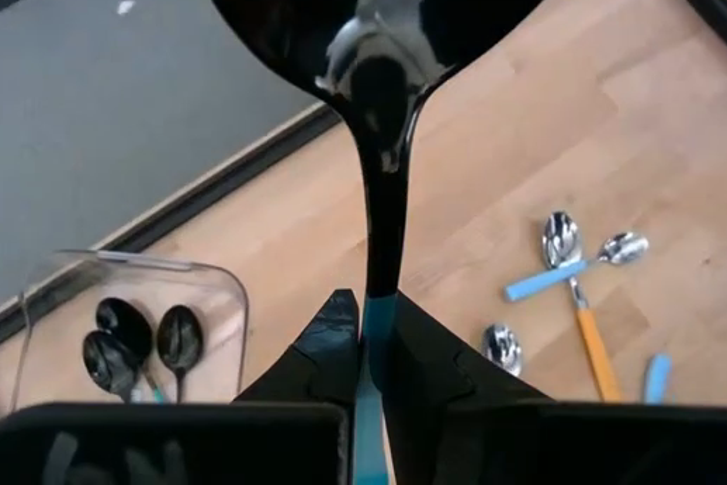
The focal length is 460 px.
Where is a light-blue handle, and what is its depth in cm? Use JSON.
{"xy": [532, 286], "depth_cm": 43.9}
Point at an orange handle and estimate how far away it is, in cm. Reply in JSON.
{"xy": [603, 373], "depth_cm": 43.3}
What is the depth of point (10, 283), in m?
1.220
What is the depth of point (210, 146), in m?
1.308
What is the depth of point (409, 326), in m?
0.083
